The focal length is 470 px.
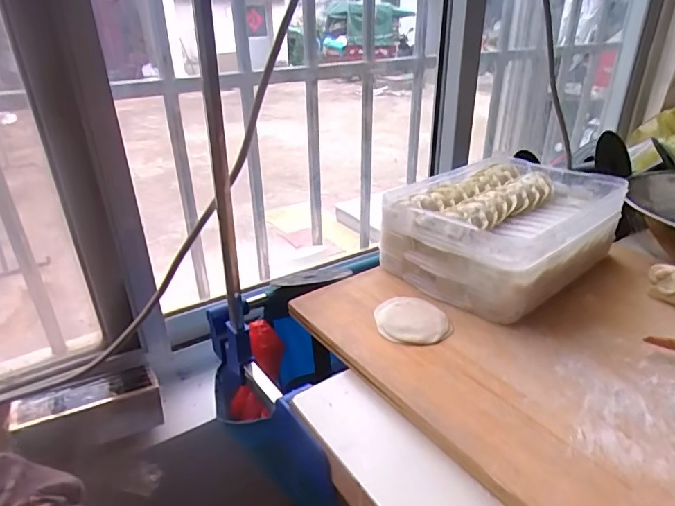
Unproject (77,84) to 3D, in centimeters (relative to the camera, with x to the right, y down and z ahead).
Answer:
(-27.3, -17.7, 49.1)

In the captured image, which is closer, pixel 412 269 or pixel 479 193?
pixel 412 269

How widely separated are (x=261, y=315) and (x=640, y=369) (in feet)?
1.380

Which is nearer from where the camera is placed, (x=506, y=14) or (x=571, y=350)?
(x=571, y=350)

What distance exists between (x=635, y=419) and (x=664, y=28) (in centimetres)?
93.7

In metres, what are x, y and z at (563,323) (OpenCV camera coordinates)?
(0.236, 0.074, 0.488)

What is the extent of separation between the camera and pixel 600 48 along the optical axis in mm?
1087

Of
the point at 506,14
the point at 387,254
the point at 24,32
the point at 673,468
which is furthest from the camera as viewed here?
the point at 506,14

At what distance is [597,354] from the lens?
0.443 m

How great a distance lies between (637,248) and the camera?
0.684 metres

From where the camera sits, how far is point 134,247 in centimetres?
57.2

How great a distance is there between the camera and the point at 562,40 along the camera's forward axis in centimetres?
106.5

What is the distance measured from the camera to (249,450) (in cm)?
55.1

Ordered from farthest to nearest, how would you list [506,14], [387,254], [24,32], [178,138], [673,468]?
[506,14] > [178,138] > [387,254] > [24,32] > [673,468]

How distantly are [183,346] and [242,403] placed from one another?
15.9 centimetres

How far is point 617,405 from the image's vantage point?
38.4 centimetres

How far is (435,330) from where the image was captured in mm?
470

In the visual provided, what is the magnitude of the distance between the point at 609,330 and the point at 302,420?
1.059 feet

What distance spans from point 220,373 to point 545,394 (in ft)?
1.239

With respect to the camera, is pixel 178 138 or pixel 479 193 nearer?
pixel 479 193

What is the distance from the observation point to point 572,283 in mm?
554

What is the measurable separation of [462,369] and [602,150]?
0.455 meters

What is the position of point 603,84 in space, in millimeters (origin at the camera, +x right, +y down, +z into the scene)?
(645, -408, 1131)
